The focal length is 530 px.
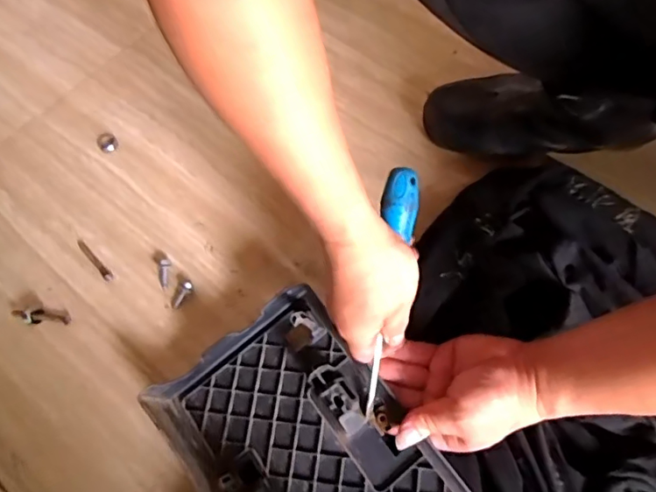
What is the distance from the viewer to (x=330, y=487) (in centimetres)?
41.8

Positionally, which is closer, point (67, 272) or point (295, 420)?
point (295, 420)

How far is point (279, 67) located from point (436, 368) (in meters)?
0.272

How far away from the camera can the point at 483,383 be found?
0.380 m

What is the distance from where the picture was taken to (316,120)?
0.316 metres

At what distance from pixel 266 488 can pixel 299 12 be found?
1.147 feet

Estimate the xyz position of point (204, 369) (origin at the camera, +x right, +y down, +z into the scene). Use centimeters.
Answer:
(-10.5, 10.5, 46.4)

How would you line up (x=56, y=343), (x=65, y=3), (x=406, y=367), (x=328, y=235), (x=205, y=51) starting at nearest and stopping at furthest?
(x=205, y=51) < (x=328, y=235) < (x=406, y=367) < (x=56, y=343) < (x=65, y=3)

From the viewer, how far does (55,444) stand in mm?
473

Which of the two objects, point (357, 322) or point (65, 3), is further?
point (65, 3)

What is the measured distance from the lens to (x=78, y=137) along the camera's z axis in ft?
1.984

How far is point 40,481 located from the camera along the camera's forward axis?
0.462 meters

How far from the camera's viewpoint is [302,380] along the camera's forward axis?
0.447 meters

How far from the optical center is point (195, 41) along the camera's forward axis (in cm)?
27.3

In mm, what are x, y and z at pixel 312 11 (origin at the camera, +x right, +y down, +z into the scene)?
(-9, -133, 292)

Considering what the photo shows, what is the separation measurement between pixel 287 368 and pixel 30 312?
258mm

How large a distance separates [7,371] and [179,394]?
0.566 ft

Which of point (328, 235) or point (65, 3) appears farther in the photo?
point (65, 3)

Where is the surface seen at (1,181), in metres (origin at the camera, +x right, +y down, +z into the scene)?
(-0.347, -0.070, 0.576)

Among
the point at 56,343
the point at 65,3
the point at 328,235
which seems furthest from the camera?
the point at 65,3

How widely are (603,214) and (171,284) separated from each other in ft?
1.398

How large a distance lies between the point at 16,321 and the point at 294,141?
14.51 inches

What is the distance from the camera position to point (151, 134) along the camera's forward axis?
23.65 inches
